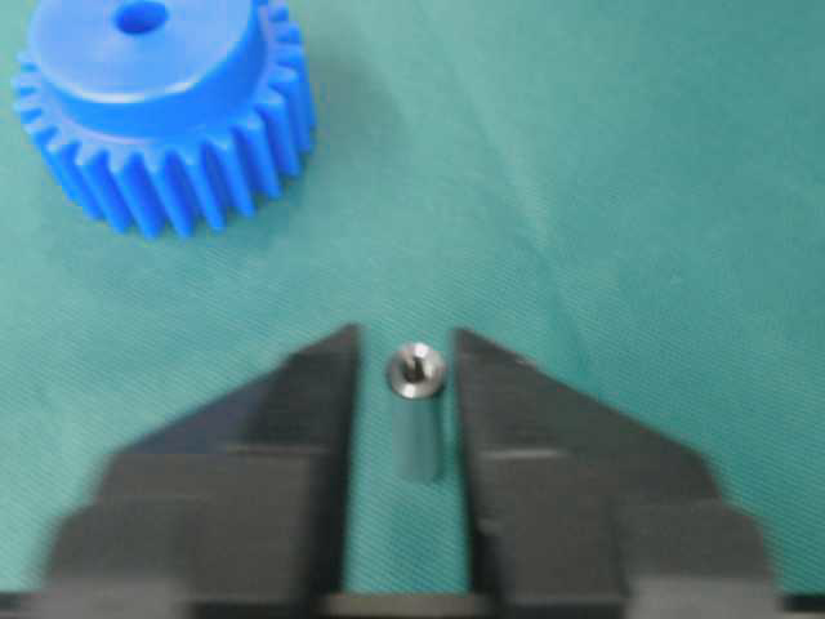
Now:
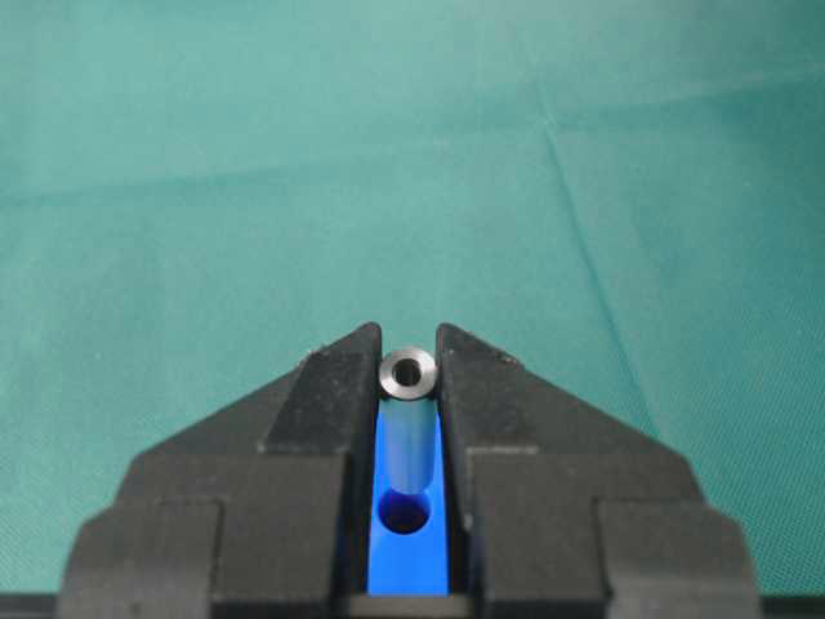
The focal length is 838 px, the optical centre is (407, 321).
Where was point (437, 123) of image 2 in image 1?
out of view
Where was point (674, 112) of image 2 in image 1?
out of view
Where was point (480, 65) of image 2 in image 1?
out of view
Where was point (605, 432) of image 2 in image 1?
on the gripper
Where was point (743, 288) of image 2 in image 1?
out of view
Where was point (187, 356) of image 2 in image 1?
out of view
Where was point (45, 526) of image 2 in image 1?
out of view
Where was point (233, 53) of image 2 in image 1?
out of view
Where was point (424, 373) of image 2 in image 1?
moved
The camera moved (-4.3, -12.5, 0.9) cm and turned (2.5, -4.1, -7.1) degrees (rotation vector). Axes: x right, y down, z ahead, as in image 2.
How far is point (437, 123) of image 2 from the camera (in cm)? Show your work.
Match in image 1: out of view, so can't triangulate
Depth ≈ 35.1 cm
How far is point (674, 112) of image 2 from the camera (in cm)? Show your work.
Match in image 1: out of view, so can't triangulate
Depth ≈ 35.0 cm
